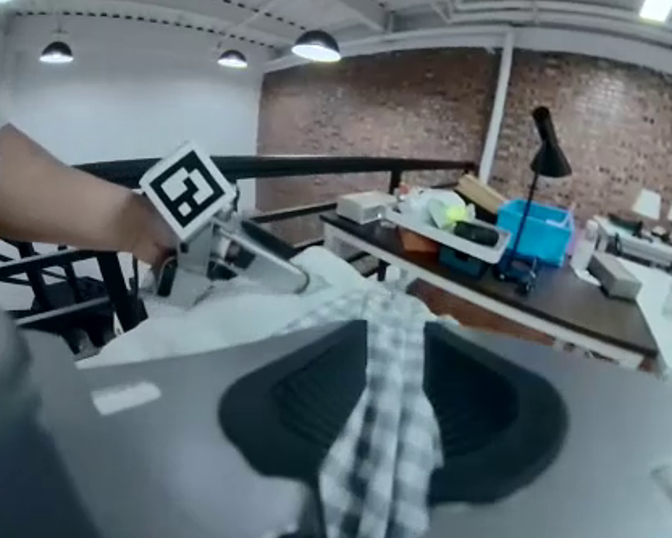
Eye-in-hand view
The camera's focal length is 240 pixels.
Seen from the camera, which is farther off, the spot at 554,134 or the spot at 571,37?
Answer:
Probably the spot at 571,37.
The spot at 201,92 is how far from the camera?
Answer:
About 449.6 cm.
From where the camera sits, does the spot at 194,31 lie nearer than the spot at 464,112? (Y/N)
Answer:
N
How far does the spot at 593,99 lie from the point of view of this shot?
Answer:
109.7 cm.
